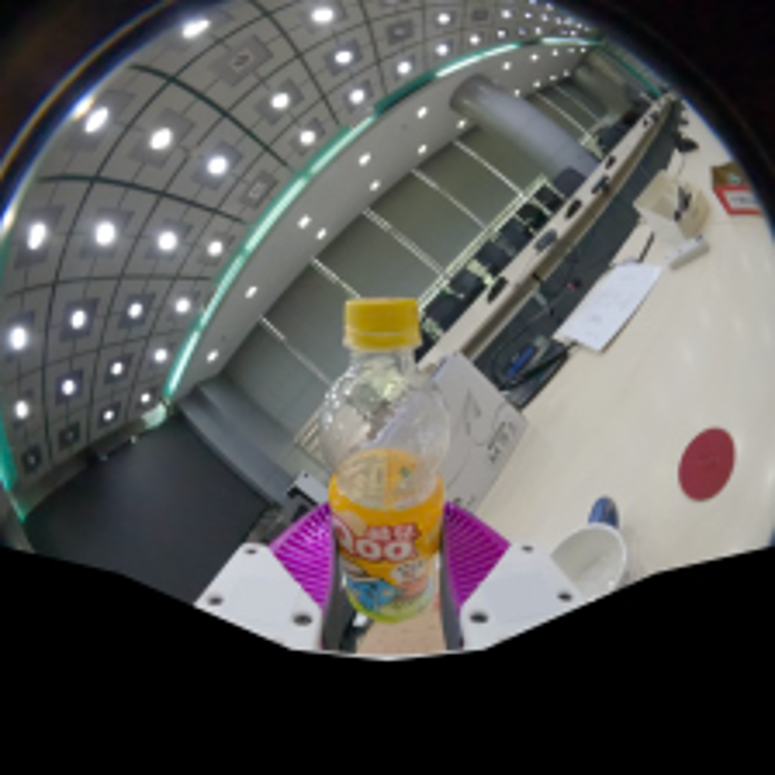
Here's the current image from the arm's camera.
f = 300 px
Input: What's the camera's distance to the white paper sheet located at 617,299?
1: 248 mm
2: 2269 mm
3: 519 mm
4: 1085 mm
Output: 3: 519 mm
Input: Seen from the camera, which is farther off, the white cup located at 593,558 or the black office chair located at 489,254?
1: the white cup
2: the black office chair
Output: 2: the black office chair
